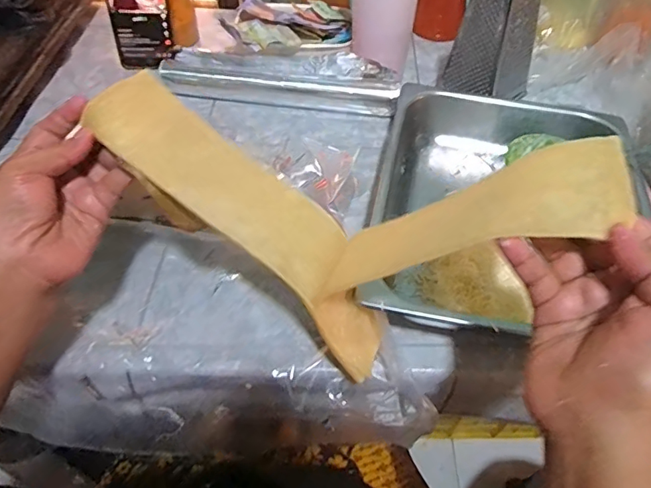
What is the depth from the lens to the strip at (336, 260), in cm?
35.6
